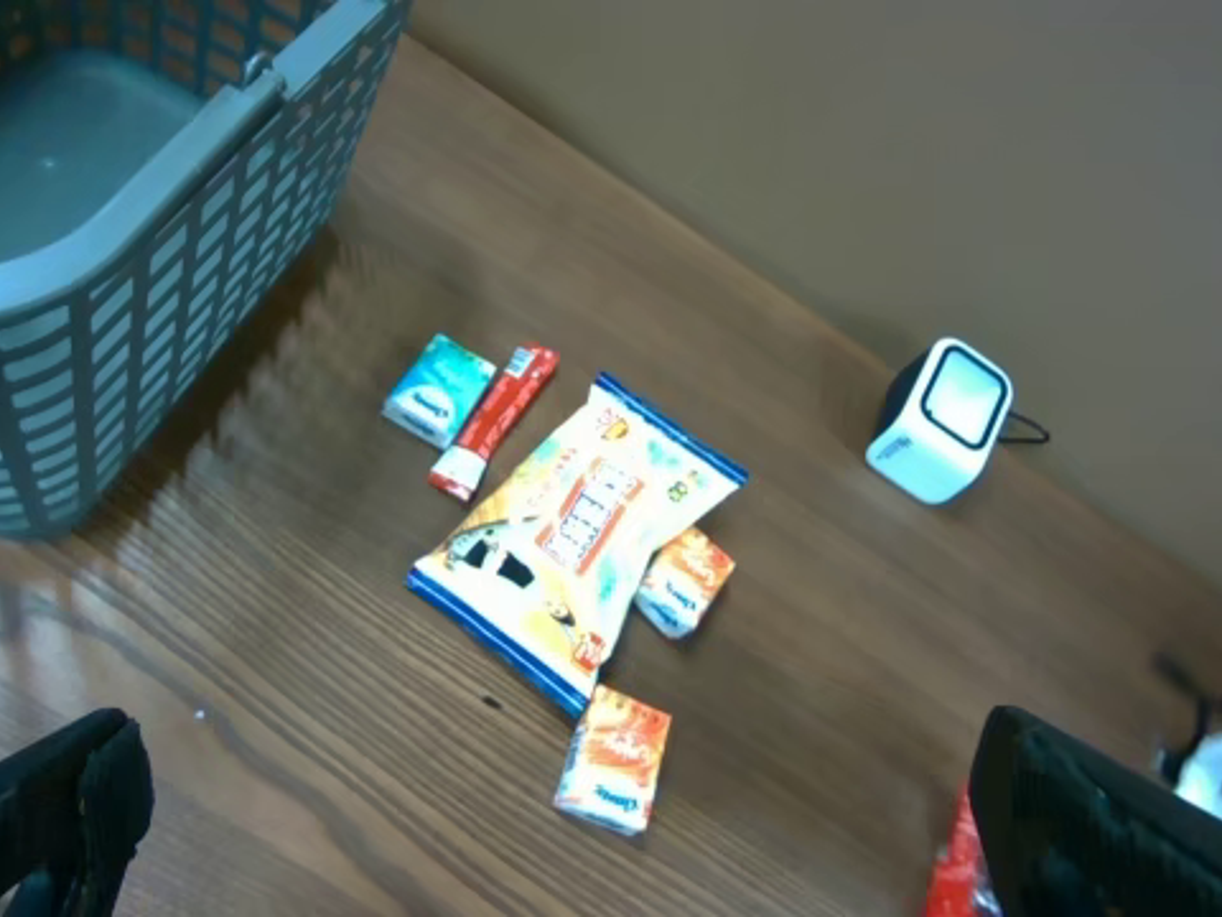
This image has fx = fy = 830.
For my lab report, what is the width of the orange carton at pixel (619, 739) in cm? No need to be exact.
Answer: 6 centimeters
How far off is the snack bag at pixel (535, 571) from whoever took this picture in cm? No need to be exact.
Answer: 54 centimeters
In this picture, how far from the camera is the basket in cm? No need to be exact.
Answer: 55 centimeters
